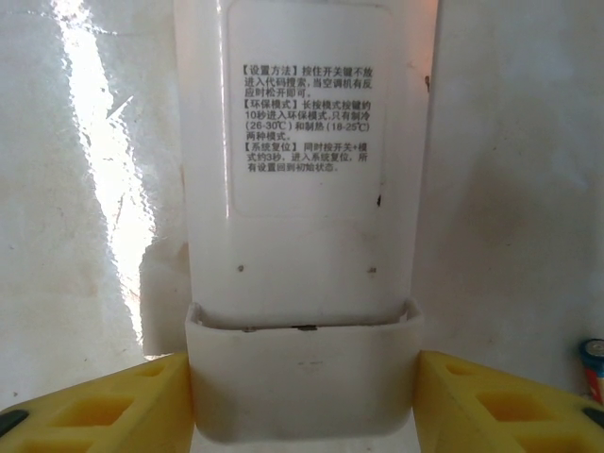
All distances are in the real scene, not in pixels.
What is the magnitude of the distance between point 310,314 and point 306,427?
2.8 centimetres

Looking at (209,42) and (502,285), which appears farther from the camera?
(502,285)

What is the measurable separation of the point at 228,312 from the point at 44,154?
0.059 metres

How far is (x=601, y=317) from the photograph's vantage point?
11.6cm

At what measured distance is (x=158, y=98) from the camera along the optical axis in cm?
8.8

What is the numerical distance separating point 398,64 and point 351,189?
0.087ft

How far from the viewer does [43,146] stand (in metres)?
0.088

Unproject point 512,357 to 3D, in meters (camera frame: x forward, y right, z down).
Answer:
(0.116, 0.067, 0.040)

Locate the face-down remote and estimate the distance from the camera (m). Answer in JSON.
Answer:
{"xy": [302, 189], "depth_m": 0.078}

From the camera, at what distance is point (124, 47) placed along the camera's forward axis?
8.4 cm

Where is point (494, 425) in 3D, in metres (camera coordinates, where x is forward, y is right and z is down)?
(0.060, 0.031, 0.032)

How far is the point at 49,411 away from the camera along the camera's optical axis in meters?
0.064

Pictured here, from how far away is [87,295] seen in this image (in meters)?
0.098

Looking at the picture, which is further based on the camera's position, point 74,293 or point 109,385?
point 74,293

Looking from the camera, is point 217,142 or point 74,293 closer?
point 217,142

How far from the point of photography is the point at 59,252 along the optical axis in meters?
0.094

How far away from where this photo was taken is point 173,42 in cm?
8.5

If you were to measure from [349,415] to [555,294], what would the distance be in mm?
75
